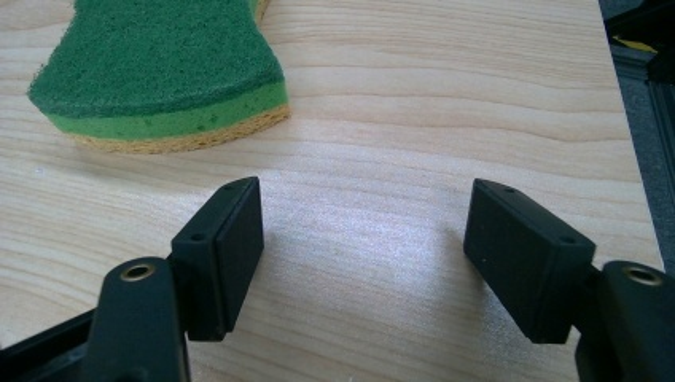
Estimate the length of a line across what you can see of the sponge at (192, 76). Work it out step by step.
Physical size ≈ 7.3 cm
Edge pixels: (37, 76), (282, 76)
Size in the image = 282 - 37 = 245 px
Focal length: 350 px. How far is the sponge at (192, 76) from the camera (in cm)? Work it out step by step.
Depth = focal length · physical size / size in the image = 350 · 7.3 / 245 = 10.4 cm
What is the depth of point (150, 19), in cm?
11.3
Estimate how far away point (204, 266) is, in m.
0.07
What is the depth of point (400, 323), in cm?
9.8
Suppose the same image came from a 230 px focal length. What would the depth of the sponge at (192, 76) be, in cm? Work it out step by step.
Depth = focal length · physical size / size in the image = 230 · 7.3 / 245 = 6.9 cm
